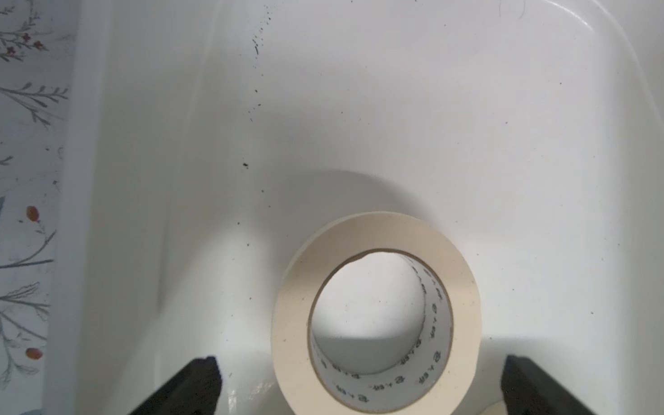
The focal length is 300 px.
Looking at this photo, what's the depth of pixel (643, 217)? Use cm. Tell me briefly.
Looking through the camera, pixel (643, 217) is about 21.6 centimetres away.
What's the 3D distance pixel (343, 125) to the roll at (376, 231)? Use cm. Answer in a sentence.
The distance of pixel (343, 125) from the roll at (376, 231) is about 7.3 centimetres.
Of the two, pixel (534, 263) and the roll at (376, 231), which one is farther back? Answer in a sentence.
Checking pixel (534, 263) against the roll at (376, 231), the farther from the camera turns out to be pixel (534, 263).
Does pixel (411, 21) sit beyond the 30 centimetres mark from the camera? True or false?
False.
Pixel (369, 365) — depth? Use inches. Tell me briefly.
Pixel (369, 365) has a depth from the camera of 7.8 inches.
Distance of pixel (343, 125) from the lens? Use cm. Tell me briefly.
Measured from the camera, pixel (343, 125) is 19.8 centimetres away.
